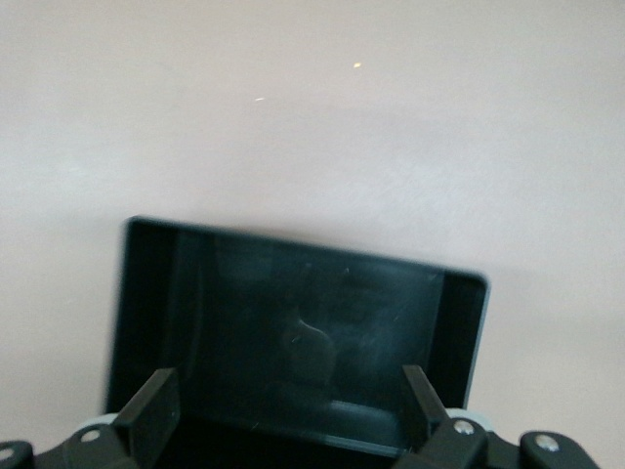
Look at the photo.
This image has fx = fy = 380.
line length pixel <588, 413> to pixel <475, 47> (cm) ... 41.9
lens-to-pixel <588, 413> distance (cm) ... 41.3
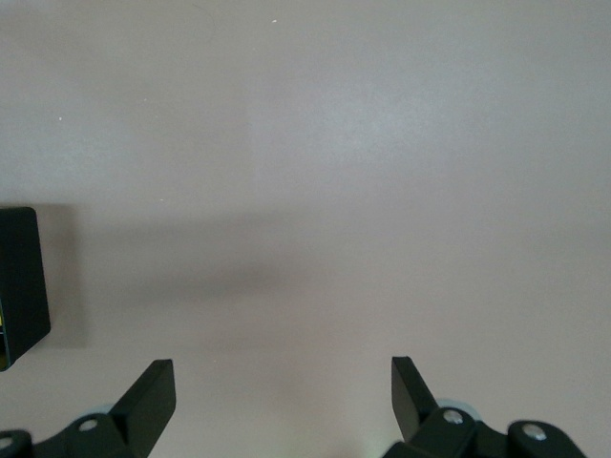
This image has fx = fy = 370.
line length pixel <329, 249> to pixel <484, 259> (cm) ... 25.6
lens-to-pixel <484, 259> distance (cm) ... 60.7
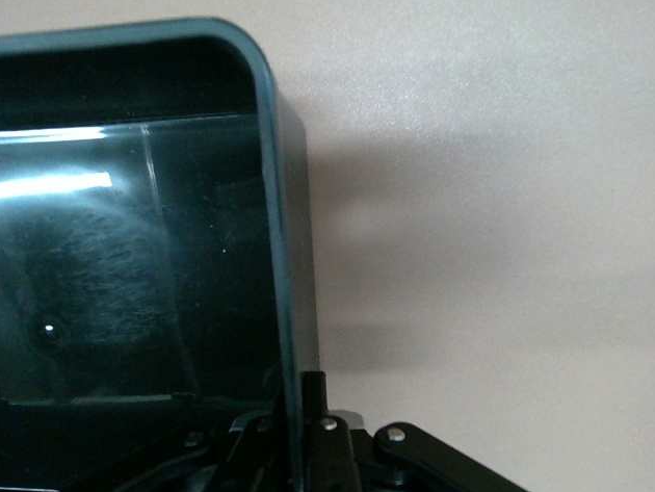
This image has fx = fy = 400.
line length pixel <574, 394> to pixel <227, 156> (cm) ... 21.4
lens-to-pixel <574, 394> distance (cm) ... 20.7
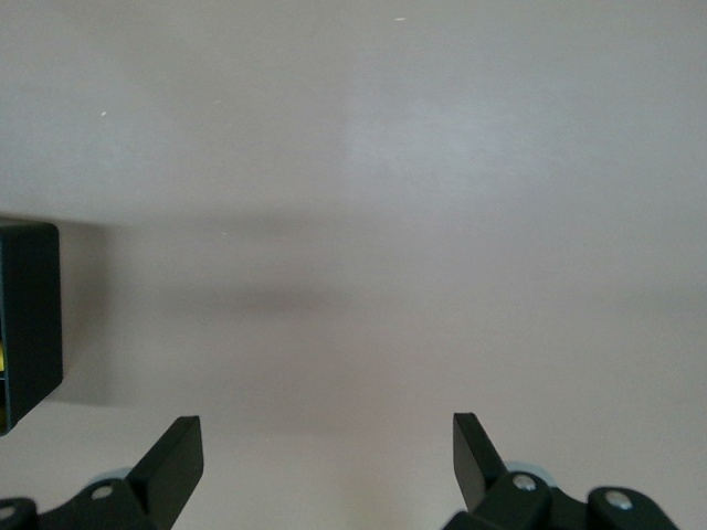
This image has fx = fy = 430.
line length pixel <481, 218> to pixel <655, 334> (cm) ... 28.0
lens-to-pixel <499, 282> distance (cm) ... 54.2
